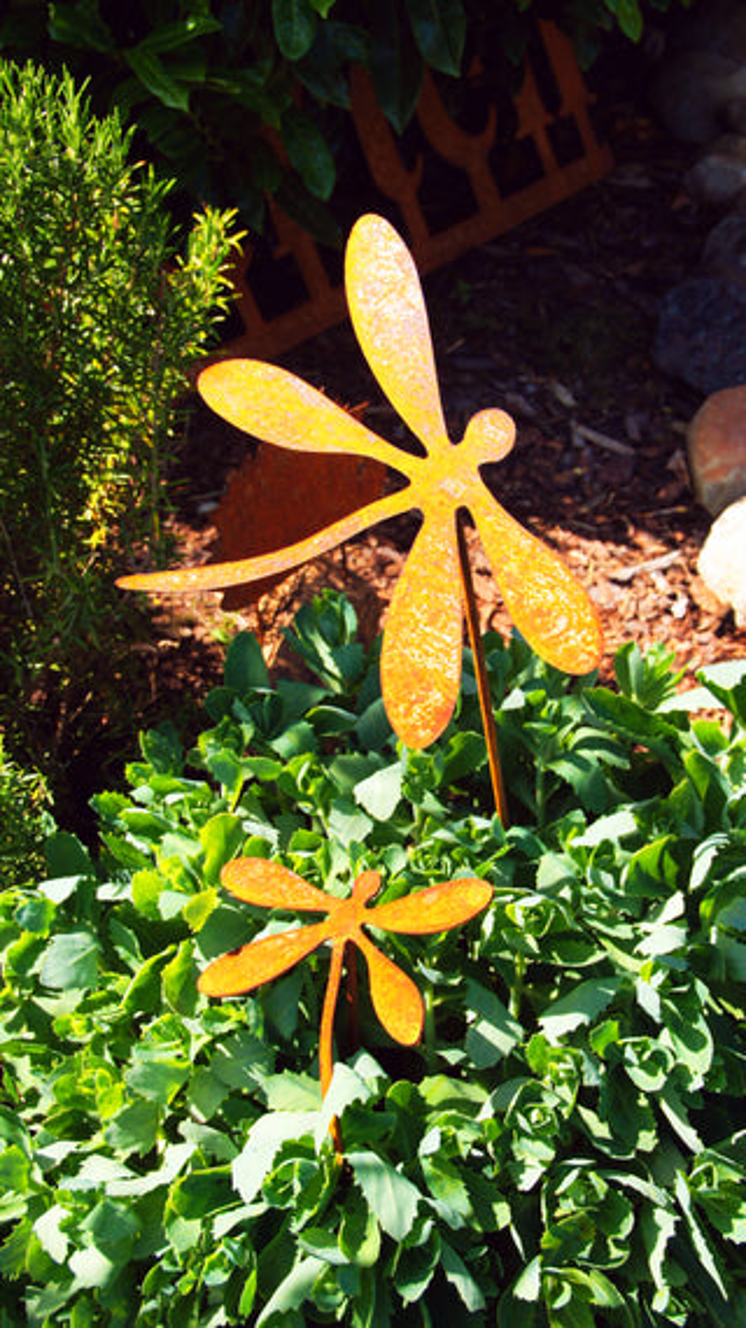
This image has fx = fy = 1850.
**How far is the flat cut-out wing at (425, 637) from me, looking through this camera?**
It's roughly 888mm from the lens.

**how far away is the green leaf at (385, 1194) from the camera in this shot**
About 894mm.

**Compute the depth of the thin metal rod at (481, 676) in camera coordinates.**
Around 974mm.

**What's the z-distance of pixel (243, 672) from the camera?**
That's 1165mm.

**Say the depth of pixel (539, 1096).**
Roughly 956mm from the viewpoint.

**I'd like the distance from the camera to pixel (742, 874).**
The depth is 999mm.

